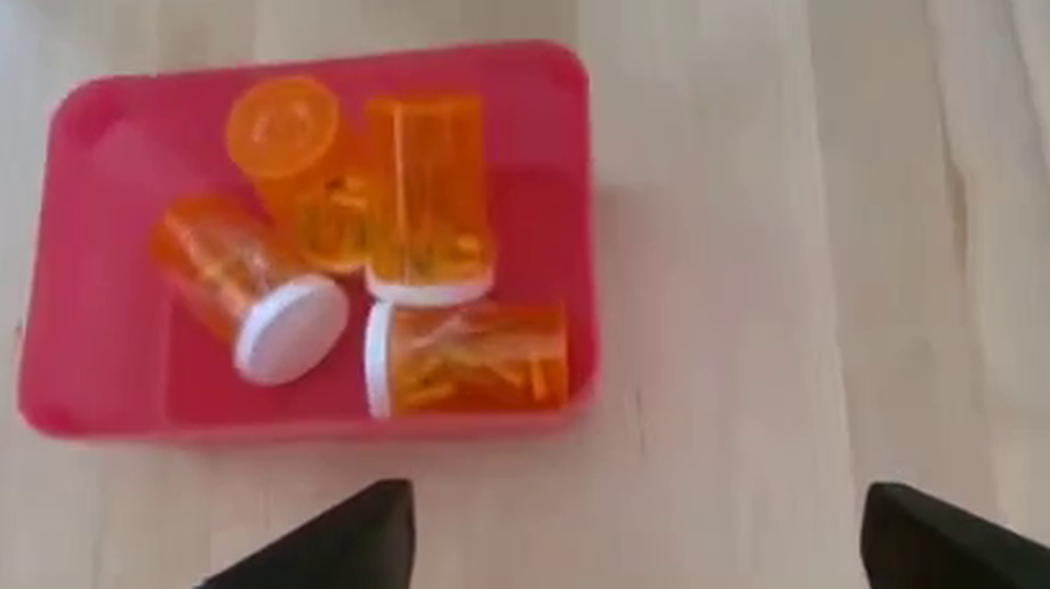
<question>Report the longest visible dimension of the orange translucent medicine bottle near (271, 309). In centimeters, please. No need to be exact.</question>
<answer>8</answer>
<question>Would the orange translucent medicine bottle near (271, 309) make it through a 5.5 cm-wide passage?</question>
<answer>Yep</answer>
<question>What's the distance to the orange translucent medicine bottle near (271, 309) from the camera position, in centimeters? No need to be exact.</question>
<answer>28</answer>
